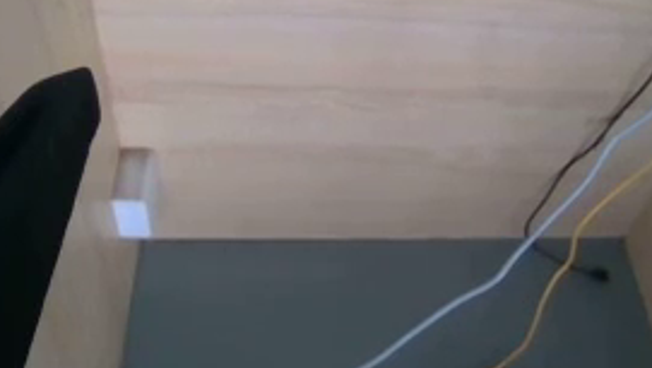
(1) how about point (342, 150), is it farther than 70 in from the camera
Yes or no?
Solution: no
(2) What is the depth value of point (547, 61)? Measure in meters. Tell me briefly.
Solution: The range from the camera to point (547, 61) is 0.88 m.
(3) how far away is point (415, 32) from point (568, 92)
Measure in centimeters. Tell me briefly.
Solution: A string stretched from point (568, 92) to point (415, 32) would measure 21 cm.
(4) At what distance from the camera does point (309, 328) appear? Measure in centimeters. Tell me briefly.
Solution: The z-distance from the camera to point (309, 328) is 106 cm.
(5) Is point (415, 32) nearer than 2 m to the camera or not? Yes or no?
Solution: yes
